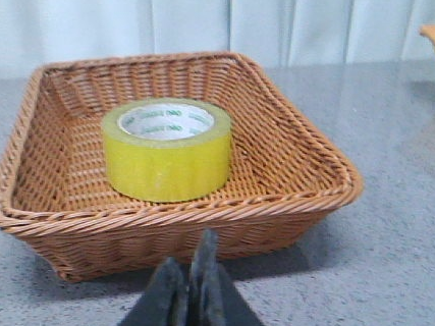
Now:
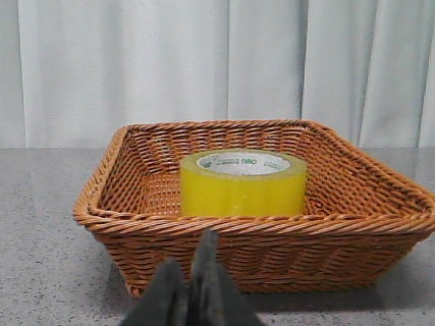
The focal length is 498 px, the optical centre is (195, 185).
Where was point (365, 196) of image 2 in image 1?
[286, 149]
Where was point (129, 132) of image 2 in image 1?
[46, 73]
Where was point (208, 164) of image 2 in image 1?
[131, 120]
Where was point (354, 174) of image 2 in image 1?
[277, 124]
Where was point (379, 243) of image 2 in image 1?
[294, 219]
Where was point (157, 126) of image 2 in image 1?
[76, 65]
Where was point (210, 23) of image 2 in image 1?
out of view
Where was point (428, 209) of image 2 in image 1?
[341, 180]
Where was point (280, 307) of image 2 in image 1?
hidden
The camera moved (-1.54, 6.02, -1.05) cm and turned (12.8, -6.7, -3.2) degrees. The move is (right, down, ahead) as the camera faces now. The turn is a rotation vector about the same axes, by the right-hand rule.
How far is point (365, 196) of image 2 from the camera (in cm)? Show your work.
Same point in image 1: (286, 149)
Lens distortion: small
Without the rotation = (286, 149) rotated by (-12.8, 6.7, 3.2) degrees = (348, 269)
Parallax in y = 269 − 196 = 73 px
Pixels from centre = 269 − 185 = 84 px
Depth = (focal length × move down − pixels from centre × move ahead) / parallax = (498 × 6.02 − 84 × (-1.05)) / 73 = (2997.96 − (-88.2)) / 73 = 3086.16 / 73 = 42.3 cm
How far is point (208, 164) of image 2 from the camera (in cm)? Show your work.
Same point in image 1: (131, 120)
Lens distortion: small
Without the rotation = (131, 120) rotated by (-12.8, 6.7, 3.2) degrees = (191, 230)
Parallax in y = 230 − 164 = 66 px
Pixels from centre = 230 − 185 = 45 px
Depth = (focal length × move down − pixels from centre × move ahead) / parallax = (498 × 6.02 − 45 × (-1.05)) / 66 = (2997.96 − (-47.25)) / 66 = 3045.21 / 66 = 46.1 cm
